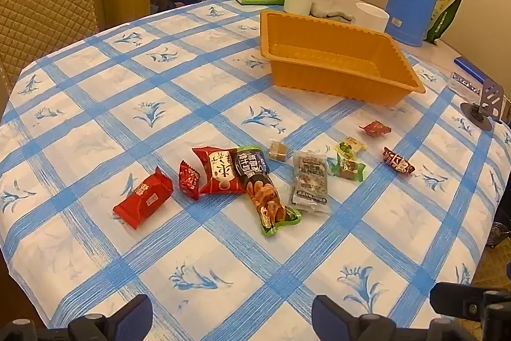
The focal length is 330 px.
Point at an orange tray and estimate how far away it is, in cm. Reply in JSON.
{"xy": [313, 54], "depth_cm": 58.0}
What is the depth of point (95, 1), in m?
1.158
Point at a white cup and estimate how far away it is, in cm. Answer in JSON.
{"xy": [372, 18], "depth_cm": 58.6}
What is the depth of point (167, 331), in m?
0.283
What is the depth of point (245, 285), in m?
0.314
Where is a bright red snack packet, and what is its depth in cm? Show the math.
Pixel: (155, 190)
Edge pixels: (123, 219), (168, 177)
Span in pixels = √((168 - 123)² + (219 - 177)²) = 62 px
Physical span ≈ 6.6 cm
Distance = focal length × physical span / span in pixels = 330 × 6.6 / 62 = 35.1 cm
